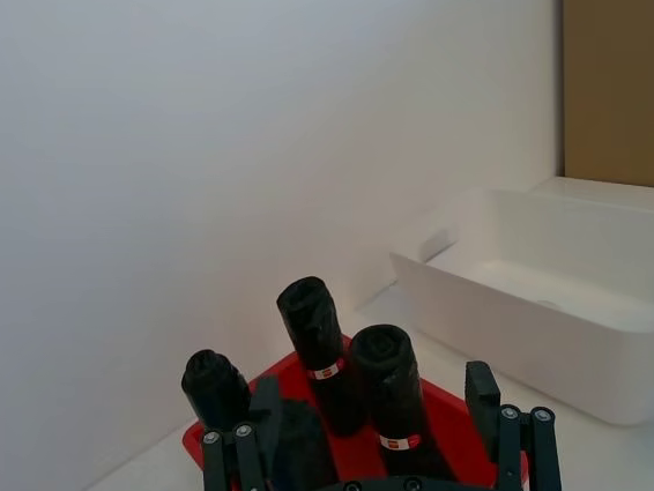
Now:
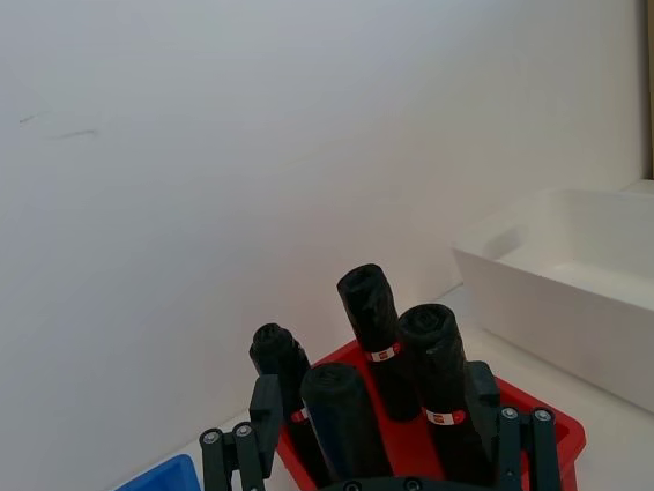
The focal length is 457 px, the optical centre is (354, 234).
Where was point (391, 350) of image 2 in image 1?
[335, 367]
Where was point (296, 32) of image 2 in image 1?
[223, 18]
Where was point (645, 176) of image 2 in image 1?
[558, 173]
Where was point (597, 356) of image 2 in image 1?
[535, 361]
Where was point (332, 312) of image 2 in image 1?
[264, 321]
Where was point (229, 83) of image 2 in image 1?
[145, 72]
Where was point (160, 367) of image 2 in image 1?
[67, 399]
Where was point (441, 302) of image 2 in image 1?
[375, 303]
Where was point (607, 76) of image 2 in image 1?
[527, 78]
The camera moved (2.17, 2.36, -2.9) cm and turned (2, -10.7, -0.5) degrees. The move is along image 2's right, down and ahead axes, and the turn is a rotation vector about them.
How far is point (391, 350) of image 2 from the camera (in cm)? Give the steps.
In image 1: (335, 367)
Lens distortion: small
Corrected for the turn = (335, 367) rotated by (-2, 10.7, 0.5) degrees = (420, 386)
Parallax in y = 386 - 350 = 36 px
Pixels from centre = 386 - 234 = 152 px
Depth = (focal length · move down - pixels from centre · move ahead) / parallax = (457 · 2.36 - 152 · (-2.9)) / 36 = (1078.52 - (-440.8)) / 36 = 1519.32 / 36 = 42.2 cm
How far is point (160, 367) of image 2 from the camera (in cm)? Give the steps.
In image 1: (67, 399)
Lens distortion: small
Corrected for the turn = (67, 399) rotated by (-2, 10.7, 0.5) degrees = (171, 399)
Parallax in y = 399 - 367 = 32 px
Pixels from centre = 399 - 234 = 165 px
Depth = (focal length · move down - pixels from centre · move ahead) / parallax = (457 · 2.36 - 165 · (-2.9)) / 32 = (1078.52 - (-478.5)) / 32 = 1557.02 / 32 = 48.7 cm
